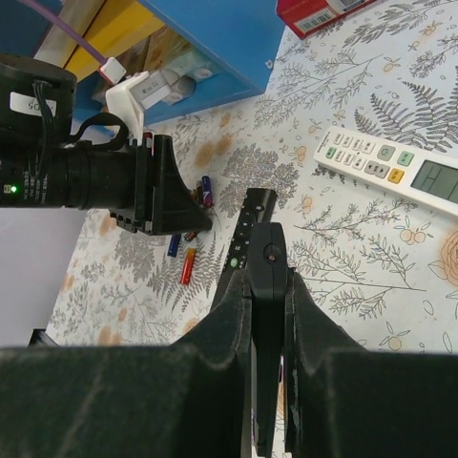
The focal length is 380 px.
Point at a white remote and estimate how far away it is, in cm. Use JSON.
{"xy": [453, 186], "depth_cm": 23.9}
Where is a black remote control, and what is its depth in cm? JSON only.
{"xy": [259, 204], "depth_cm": 37.3}
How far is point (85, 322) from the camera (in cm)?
60.3
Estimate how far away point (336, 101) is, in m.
0.362
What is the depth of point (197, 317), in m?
0.408
